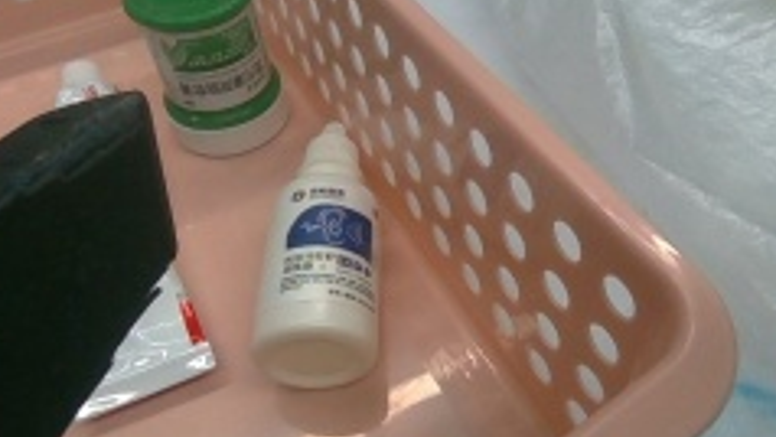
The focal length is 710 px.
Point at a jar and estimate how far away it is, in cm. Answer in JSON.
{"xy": [207, 53], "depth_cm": 21.4}
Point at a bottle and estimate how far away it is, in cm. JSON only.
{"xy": [321, 272], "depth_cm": 17.4}
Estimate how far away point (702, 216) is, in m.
0.229
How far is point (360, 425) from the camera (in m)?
0.180
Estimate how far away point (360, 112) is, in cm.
21.2
